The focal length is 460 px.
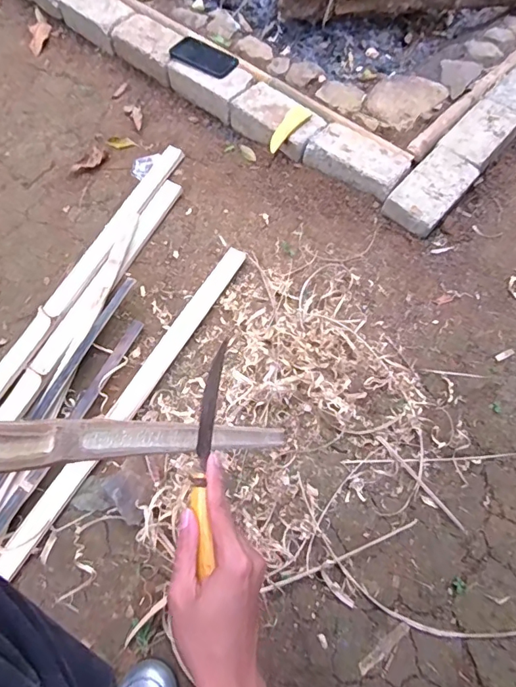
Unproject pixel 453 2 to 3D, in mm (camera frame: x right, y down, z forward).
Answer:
(529, -925, 1246)

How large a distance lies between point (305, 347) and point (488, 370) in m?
0.32

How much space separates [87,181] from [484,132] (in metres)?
0.88

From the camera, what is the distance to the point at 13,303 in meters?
0.91

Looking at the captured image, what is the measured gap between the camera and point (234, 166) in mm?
1055

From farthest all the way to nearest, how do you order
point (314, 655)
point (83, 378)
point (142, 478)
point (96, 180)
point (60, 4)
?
point (60, 4), point (96, 180), point (83, 378), point (142, 478), point (314, 655)

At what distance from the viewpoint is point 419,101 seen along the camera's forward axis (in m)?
1.07

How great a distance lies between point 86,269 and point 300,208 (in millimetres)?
452

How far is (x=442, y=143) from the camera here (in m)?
0.99

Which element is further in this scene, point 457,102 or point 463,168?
point 457,102

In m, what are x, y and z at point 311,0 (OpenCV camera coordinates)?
(0.148, -0.937, 1.267)

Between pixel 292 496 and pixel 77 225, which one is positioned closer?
pixel 292 496

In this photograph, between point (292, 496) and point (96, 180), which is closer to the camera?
point (292, 496)

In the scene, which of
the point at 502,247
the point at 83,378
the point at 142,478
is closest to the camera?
the point at 142,478

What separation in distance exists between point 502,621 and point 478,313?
498mm

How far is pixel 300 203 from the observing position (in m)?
0.98

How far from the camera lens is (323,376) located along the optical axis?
753 mm

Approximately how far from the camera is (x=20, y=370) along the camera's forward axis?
32.58 inches

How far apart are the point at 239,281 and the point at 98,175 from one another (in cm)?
44.3

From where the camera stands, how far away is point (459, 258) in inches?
35.51

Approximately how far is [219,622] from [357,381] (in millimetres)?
495

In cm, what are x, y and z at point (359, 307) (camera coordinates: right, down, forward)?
(18.8, -6.8, 85.4)

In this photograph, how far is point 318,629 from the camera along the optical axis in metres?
0.64
